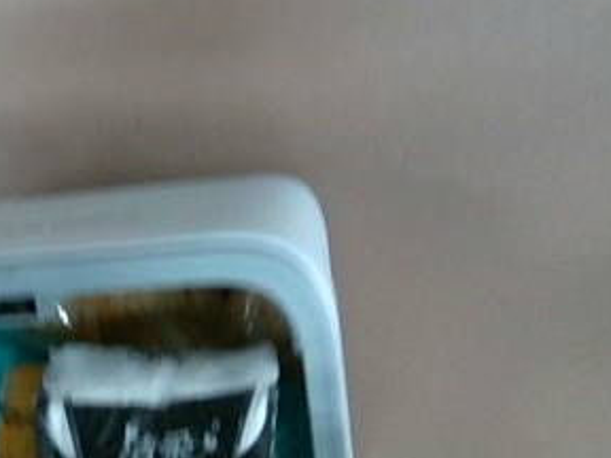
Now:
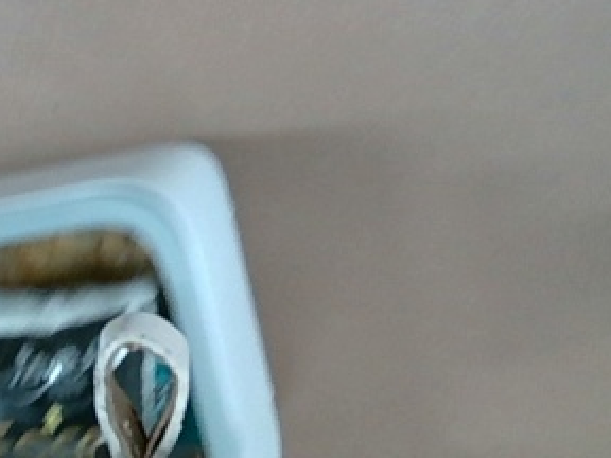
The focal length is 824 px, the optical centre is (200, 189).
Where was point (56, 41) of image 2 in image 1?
[148, 49]
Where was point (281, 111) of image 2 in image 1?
[386, 148]
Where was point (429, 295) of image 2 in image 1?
[524, 359]
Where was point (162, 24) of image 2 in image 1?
[266, 42]
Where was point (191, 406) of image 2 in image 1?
out of view
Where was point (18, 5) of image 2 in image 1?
[110, 6]
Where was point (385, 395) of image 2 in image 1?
out of view
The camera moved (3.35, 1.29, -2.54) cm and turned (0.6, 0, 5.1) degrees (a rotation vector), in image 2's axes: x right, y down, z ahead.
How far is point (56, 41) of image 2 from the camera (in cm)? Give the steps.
In image 1: (148, 49)
Lens distortion: small
Without the rotation = (148, 49) rotated by (-0.6, 0, -5.1) degrees = (136, 63)
Shift in x = 136 − 56 = 80 px
Pixels from centre = 136 − 200 = -64 px
Depth = (focal length × move right − pixels from centre × move ahead) ÷ shift = (824 × 3.35 − (-64) × (-2.54)) ÷ 80 = (2760.4 − 162.56) ÷ 80 = 2597.84 ÷ 80 = 32.5 cm
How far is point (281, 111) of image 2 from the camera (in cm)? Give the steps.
In image 1: (386, 148)
Lens distortion: small
Without the rotation = (386, 148) rotated by (-0.6, 0, -5.1) degrees = (382, 140)
Shift in x = 382 − 281 = 101 px
Pixels from centre = 382 − 200 = 182 px
Depth = (focal length × move right − pixels from centre × move ahead) ÷ shift = (824 × 3.35 − 182 × (-2.54)) ÷ 101 = (2760.4 − (-462.28)) ÷ 101 = 3222.68 ÷ 101 = 31.9 cm
